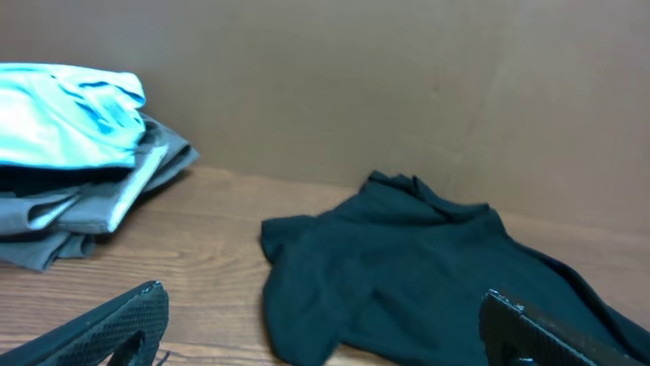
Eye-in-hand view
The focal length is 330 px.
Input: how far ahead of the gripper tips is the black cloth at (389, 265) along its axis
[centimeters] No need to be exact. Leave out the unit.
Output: 28
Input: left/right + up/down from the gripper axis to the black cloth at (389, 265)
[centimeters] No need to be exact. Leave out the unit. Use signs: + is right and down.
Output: (9, 22)
